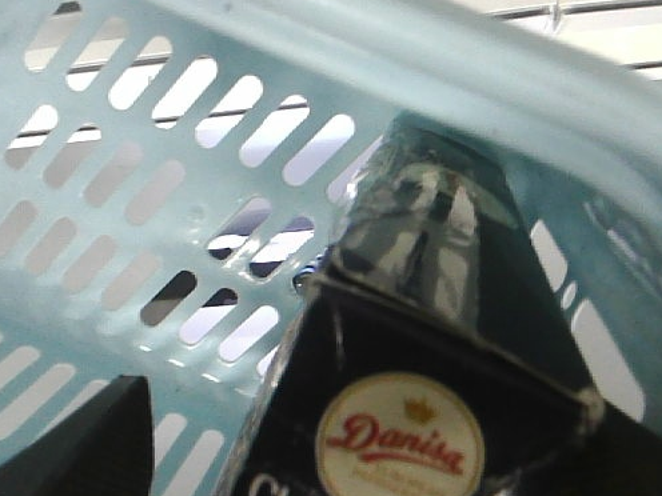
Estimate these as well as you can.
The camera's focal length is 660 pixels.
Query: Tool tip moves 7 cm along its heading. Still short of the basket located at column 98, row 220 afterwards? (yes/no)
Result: Yes.
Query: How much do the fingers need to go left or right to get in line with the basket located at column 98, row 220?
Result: Estimate: 9.6 cm to the left.
